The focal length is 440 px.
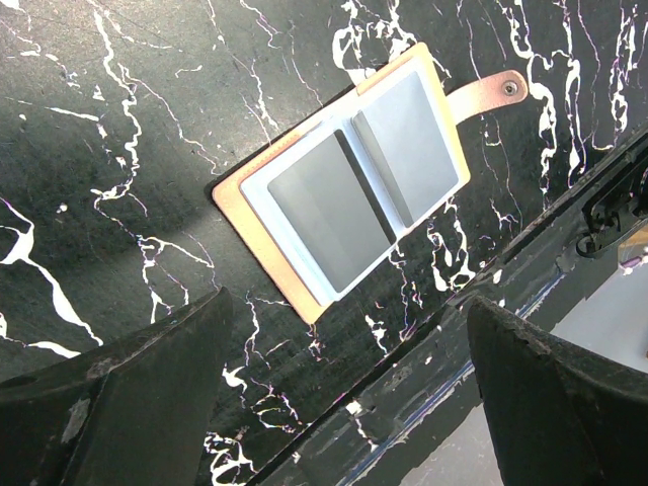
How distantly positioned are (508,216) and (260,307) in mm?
222

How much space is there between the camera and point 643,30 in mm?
381

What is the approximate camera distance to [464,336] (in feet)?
1.228

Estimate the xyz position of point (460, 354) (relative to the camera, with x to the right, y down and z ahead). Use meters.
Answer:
(0.120, 0.099, 0.378)

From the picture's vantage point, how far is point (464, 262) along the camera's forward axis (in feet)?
1.130

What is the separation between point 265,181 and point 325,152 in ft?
0.124

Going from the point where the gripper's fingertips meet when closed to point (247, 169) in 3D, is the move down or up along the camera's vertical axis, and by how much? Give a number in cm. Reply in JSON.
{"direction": "up", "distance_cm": 5.7}

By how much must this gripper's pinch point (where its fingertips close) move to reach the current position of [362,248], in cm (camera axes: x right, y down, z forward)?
(1.7, -1.6, 12.3)

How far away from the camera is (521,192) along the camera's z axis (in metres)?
0.356

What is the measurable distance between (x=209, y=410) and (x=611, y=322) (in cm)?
54.4

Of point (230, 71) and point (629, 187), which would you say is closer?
point (230, 71)

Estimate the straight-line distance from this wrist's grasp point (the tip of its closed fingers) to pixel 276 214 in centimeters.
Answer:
10.2

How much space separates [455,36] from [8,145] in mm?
251

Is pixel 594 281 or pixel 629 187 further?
pixel 594 281

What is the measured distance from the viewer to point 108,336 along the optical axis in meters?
0.224

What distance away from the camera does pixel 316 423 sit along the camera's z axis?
0.315 meters

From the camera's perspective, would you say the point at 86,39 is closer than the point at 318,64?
Yes

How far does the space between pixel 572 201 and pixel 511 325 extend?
0.354 meters

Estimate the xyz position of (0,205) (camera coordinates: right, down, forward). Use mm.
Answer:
(-133, -16, 189)

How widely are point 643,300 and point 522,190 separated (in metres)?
0.336

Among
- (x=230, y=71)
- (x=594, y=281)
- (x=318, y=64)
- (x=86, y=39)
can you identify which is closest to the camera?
(x=86, y=39)

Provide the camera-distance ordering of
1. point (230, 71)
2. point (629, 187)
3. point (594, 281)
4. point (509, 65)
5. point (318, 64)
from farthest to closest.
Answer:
point (594, 281), point (629, 187), point (509, 65), point (318, 64), point (230, 71)

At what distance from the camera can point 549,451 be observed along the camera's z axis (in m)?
0.082

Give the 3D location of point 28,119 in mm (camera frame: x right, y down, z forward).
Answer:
(-120, -50, 186)

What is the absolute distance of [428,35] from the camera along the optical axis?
10.57 inches

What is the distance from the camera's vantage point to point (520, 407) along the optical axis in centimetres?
9.7

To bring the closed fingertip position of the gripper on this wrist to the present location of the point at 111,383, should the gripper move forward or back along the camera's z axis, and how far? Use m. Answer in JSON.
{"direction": "back", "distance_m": 0.070}
